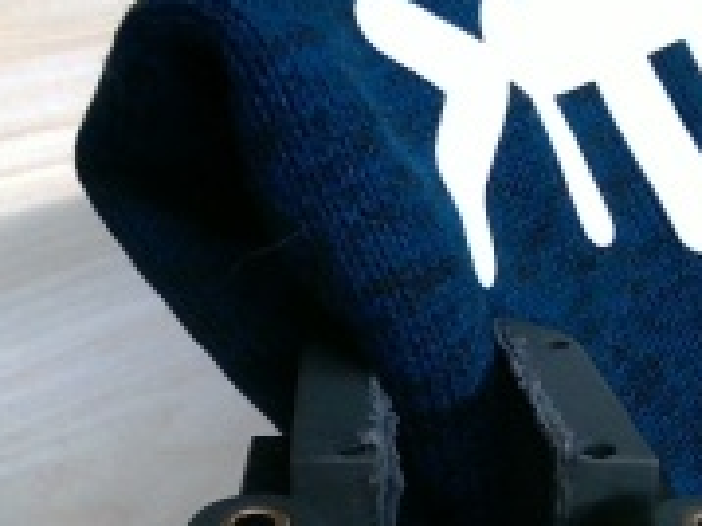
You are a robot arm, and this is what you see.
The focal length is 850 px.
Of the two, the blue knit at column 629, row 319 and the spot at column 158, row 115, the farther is the blue knit at column 629, row 319.
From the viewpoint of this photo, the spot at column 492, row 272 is 11 centimeters away.
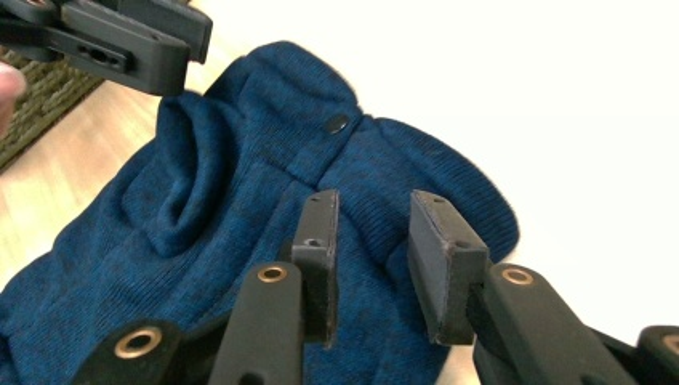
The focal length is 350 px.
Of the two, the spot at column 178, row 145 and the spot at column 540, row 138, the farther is the spot at column 178, row 145.
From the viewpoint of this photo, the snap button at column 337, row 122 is 16 centimeters away.
